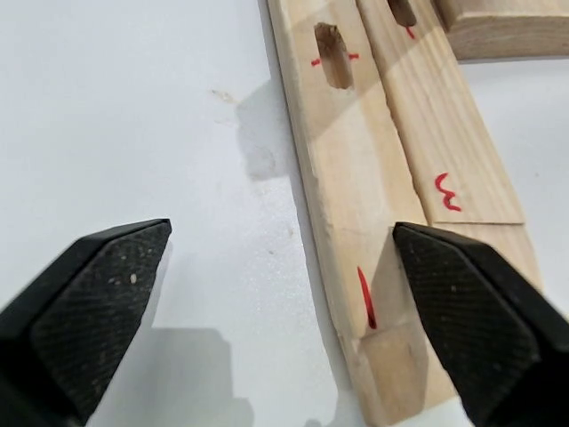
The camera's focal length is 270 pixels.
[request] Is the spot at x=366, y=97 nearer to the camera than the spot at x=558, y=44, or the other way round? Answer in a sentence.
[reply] That's the spot at x=366, y=97.
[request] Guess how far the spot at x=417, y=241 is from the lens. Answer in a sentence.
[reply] The camera is 0.080 m from the spot at x=417, y=241.
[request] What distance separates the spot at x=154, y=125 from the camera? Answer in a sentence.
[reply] That's 0.129 m.
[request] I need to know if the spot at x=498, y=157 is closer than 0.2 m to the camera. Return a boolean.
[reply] true
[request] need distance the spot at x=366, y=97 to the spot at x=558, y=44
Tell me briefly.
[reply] About 0.127 m, straight-line.
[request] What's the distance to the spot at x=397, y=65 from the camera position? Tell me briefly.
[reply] About 0.120 m from the camera.
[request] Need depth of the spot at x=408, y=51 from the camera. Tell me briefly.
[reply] Looks like 0.122 m.
